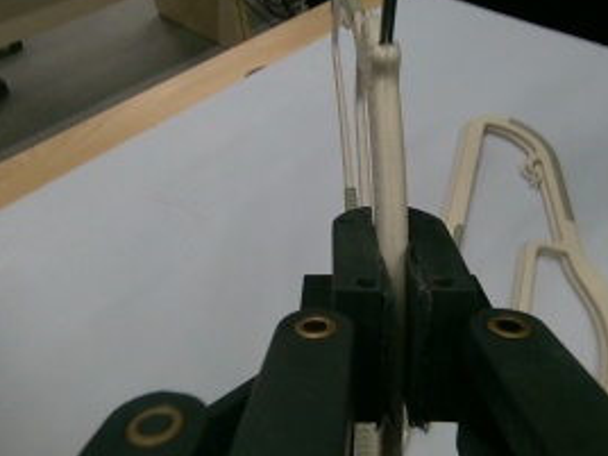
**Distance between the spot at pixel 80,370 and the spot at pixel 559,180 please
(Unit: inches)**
About 13.9 in

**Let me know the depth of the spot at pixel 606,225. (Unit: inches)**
About 13.0 in

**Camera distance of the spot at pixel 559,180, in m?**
About 0.362 m

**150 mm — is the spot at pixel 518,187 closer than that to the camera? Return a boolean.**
False

